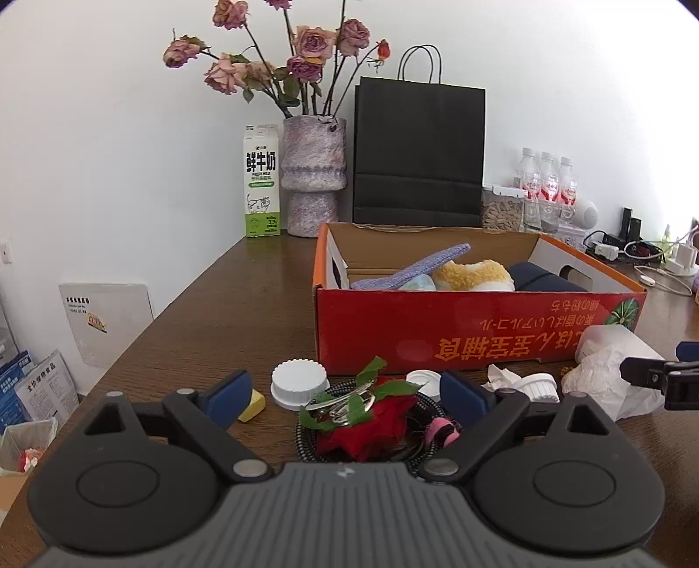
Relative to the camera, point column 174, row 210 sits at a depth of 727 mm.
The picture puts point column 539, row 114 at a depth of 620 mm.
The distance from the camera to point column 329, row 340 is 225 mm.
